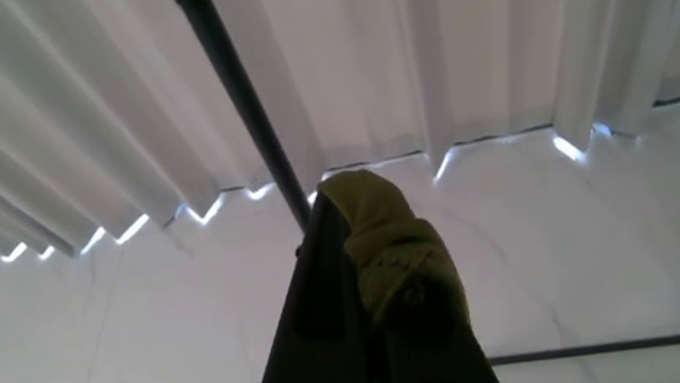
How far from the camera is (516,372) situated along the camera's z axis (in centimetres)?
109.9

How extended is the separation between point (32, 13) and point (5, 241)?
1.020m

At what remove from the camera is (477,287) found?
1243mm

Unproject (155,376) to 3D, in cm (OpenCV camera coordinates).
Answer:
(-52.2, 52.7, 129.4)

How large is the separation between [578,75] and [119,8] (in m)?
1.135

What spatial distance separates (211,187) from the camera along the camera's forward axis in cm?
159.7

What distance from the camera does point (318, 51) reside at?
1211 mm

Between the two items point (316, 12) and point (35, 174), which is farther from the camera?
point (35, 174)

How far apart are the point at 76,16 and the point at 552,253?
1.303 m

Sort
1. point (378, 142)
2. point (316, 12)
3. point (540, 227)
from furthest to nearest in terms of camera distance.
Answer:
point (378, 142), point (540, 227), point (316, 12)

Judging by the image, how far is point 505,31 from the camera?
1.197 metres

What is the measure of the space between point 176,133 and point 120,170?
217mm

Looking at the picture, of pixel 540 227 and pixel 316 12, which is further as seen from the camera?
pixel 540 227

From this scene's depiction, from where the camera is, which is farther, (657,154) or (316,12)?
(657,154)

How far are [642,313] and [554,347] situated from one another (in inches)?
8.42

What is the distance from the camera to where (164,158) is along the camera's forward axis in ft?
4.654

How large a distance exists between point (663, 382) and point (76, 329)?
5.207 ft

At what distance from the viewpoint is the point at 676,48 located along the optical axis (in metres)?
1.249

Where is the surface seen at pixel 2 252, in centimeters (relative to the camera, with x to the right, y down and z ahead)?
(-127.1, 22.9, 169.0)

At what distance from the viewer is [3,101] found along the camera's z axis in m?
1.189

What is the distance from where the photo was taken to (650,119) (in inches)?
55.64

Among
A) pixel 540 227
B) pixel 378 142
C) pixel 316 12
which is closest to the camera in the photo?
pixel 316 12

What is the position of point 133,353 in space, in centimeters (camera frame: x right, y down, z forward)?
(-61.3, 48.2, 135.4)
